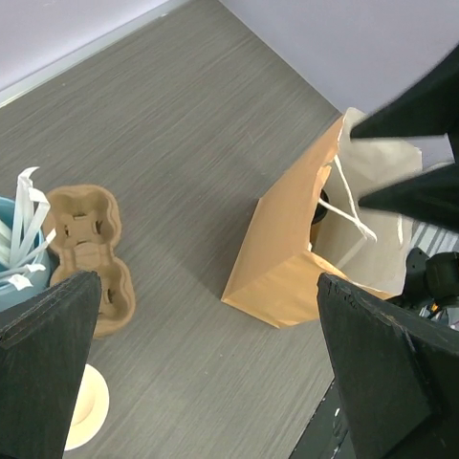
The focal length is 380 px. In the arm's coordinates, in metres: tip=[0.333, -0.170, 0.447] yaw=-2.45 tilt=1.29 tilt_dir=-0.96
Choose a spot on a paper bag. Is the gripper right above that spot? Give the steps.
Paper bag: at (271, 286)
Going straight down, the gripper lands at: (124, 359)
Gap right in the image ~ 0.164 m
Gap up in the image ~ 0.080 m
Image right, in the arm's axes = (cos(yaw), sin(yaw)) = (cos(-2.45), sin(-2.45)) = (-0.770, -0.638)
Image up, in the arm's axes = (-sin(yaw), cos(yaw)) = (0.638, -0.770)
Move = gap right * image right + gap up * image up = 0.164 * (-0.770, -0.638) + 0.080 * (0.638, -0.770) = (-0.075, -0.166) m
Goal = tip + move = (0.333, -0.170) + (-0.075, -0.166) = (0.258, -0.336) m
Distance to move = sqrt((-0.075)**2 + (-0.166)**2) = 0.182 m
Lined up (within 0.02 m)? 0.182 >= 0.02, so no
